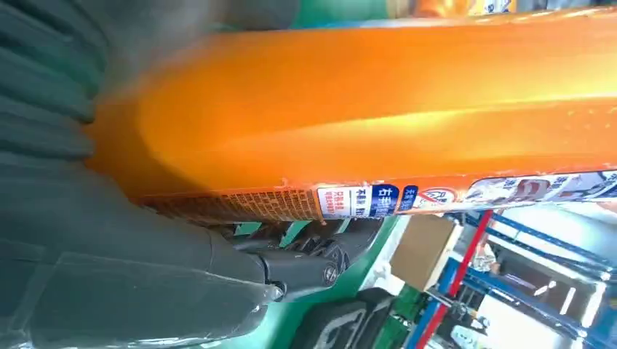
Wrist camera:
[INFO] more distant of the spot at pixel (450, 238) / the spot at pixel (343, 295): the spot at pixel (450, 238)
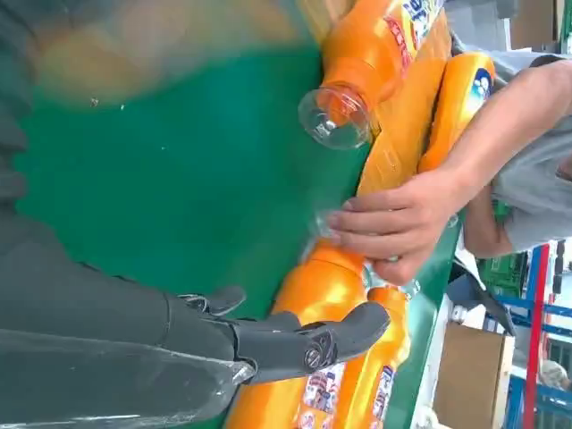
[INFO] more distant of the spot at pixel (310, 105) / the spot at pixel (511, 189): the spot at pixel (511, 189)
